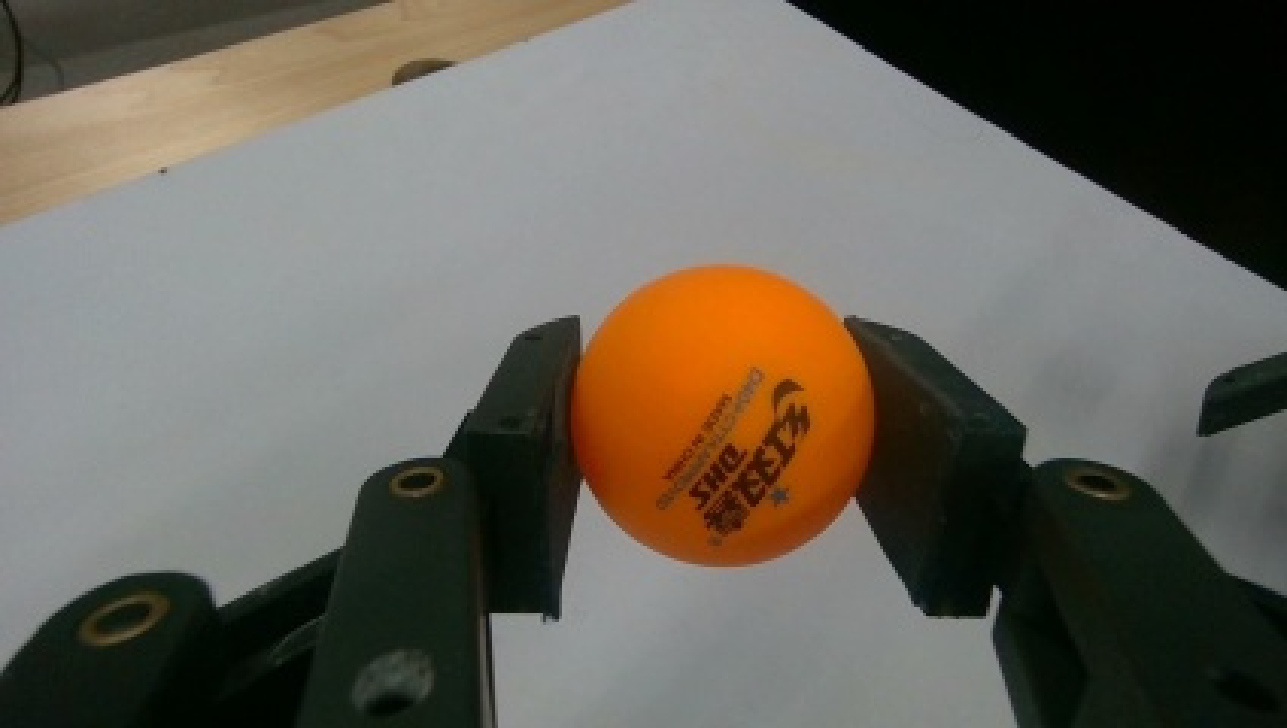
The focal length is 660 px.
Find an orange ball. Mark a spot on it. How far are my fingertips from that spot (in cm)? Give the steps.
Where the fingertips would meet: at (702, 375), depth ≈ 11.2 cm
Orange ball: at (720, 389), depth ≈ 8.1 cm
Ahead = object depth − fingertip depth = 8.1 − 11.2 = -3.1 cm
Right of the fingertips ≈ 0.0 cm
Down from the fingertips ≈ 0.1 cm
Total distance = √(ahead² + right² + down²) = √((-3.1)² + 0.0² + 0.1²) = 3.1 cm
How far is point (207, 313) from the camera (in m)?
0.240
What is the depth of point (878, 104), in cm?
40.7
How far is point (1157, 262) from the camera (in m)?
0.362
